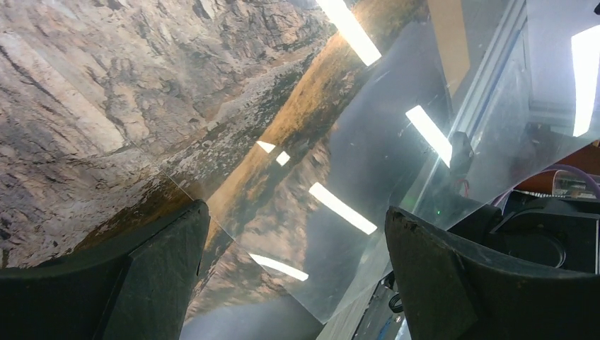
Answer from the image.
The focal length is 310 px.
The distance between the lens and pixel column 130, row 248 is 86 millimetres.
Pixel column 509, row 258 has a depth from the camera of 84 millimetres.
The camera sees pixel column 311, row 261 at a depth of 225 millimetres.
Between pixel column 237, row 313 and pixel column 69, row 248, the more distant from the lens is pixel column 237, row 313.
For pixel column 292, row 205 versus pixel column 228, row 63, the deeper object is pixel column 292, row 205.
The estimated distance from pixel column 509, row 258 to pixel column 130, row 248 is 106 millimetres.
